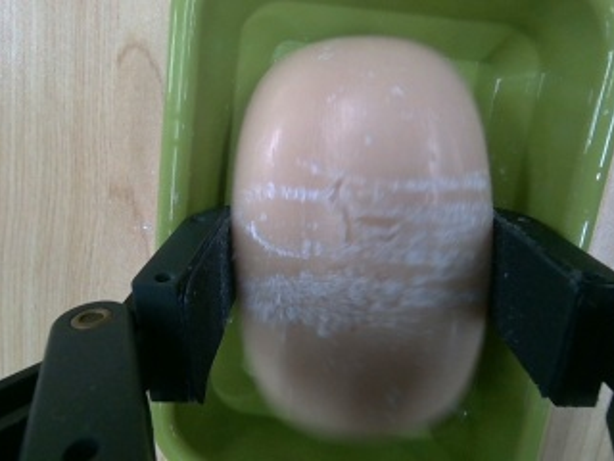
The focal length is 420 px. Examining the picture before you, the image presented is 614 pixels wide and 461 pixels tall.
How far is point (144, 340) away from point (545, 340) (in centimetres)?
6.5

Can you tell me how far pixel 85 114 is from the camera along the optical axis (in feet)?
0.400

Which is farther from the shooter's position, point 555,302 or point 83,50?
point 83,50

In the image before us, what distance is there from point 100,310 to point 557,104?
101mm

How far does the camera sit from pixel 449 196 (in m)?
0.070

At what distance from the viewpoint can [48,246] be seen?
13.0 cm

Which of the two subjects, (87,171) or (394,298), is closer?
(394,298)

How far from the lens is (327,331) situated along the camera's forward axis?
0.070 meters

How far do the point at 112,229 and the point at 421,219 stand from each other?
9.8 cm

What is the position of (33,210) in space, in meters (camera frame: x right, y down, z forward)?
(-0.084, -0.006, 0.128)

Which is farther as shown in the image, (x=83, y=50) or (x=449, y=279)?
(x=83, y=50)

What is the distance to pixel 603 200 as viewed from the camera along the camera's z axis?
0.115 meters

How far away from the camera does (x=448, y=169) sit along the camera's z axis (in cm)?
6.9

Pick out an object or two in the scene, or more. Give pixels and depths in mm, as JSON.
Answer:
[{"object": "dish", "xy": [194, 116], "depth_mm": 86}, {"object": "soap", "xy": [363, 231], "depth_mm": 69}]

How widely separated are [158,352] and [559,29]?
0.331 feet

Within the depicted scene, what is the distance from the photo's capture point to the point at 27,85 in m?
0.122

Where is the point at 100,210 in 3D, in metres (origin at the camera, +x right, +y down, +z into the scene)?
(-0.062, -0.006, 0.127)

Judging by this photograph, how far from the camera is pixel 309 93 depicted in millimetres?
68
